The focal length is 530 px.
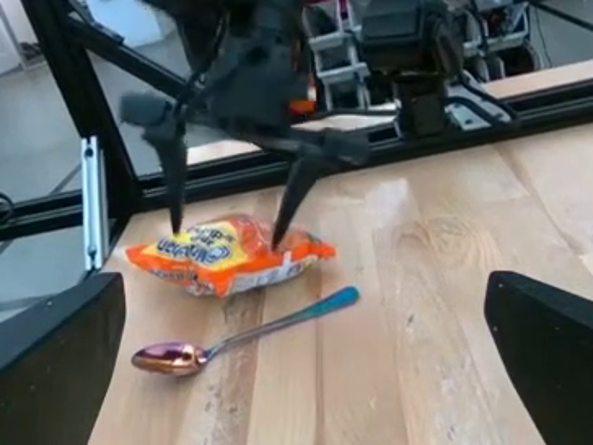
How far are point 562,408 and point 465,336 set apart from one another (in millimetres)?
276

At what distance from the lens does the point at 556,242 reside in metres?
0.414

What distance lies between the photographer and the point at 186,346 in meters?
0.382

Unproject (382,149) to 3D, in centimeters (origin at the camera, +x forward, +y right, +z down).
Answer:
(58.4, 9.2, -8.1)

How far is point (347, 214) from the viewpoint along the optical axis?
0.518 meters

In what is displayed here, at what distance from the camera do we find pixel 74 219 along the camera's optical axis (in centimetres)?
63.8

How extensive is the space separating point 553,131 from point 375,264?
0.895 feet

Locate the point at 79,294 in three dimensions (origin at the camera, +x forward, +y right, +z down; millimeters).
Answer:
(89, -38, 13)

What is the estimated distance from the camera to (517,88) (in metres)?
0.650

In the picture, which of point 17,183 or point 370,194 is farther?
point 17,183

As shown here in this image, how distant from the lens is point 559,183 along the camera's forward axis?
479mm

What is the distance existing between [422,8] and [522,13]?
1.804 meters

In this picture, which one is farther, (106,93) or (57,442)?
(106,93)

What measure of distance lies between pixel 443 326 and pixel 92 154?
1.375 feet

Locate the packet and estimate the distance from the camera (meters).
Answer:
[225,258], 0.399 meters

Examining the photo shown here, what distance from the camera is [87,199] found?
561 millimetres

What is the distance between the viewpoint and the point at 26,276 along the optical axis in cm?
231.7

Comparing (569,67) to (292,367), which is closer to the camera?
(292,367)
